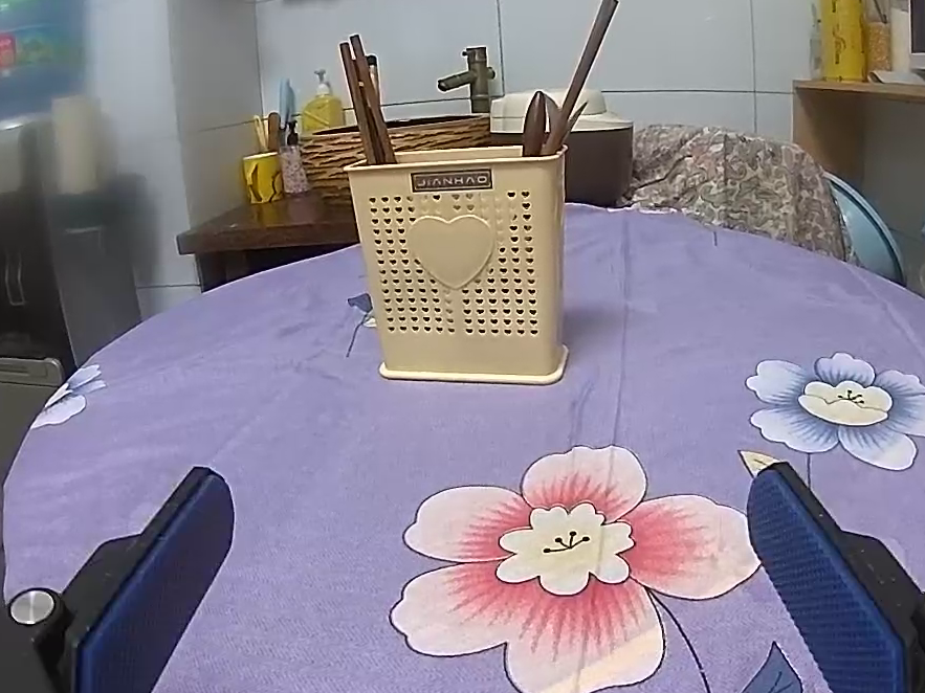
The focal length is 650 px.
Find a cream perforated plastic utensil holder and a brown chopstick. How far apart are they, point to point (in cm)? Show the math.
Cream perforated plastic utensil holder: at (462, 232), depth ≈ 41.4 cm
Brown chopstick: at (554, 142), depth ≈ 41.0 cm
Difference across the image ≈ 8.4 cm
Depth difference = 41.4 − 41.0 = 0.4 cm
Straight-line distance = √(difference across the image² + depth difference²) = √(8.4² + 0.4²) = 8.4 cm
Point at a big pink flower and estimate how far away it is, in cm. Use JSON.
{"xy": [549, 578], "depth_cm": 26.1}
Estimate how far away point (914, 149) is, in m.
1.14
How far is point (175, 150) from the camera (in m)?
1.11
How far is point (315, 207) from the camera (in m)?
1.19
